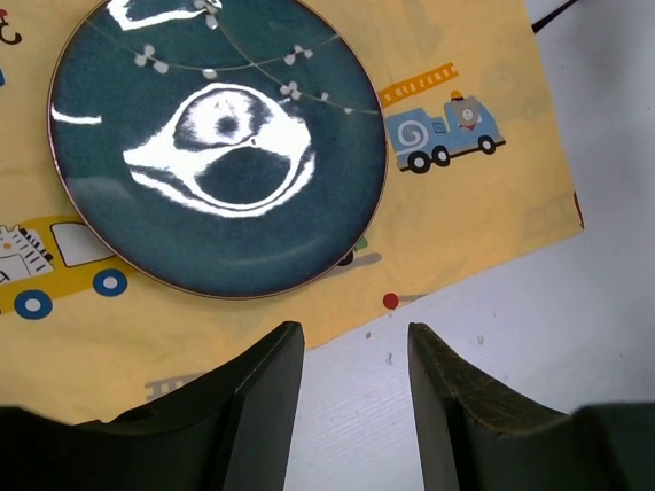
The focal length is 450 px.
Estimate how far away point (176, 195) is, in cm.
29.6
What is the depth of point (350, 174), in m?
0.335
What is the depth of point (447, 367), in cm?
10.0
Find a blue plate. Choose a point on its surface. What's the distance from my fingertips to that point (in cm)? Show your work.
Where the fingertips would meet: pixel (352, 330), depth ~ 14.9 cm
Blue plate: pixel (218, 132), depth ~ 30.8 cm
Forward = object depth - fingertip depth = 30.8 - 14.9 = 15.9 cm
Right of the fingertips ~ -9.9 cm
Down from the fingertips ~ -11.9 cm
Total distance = sqrt(forward**2 + right**2 + down**2) = sqrt(15.9**2 + (-9.9)**2 + (-11.9)**2) = 22.2 cm
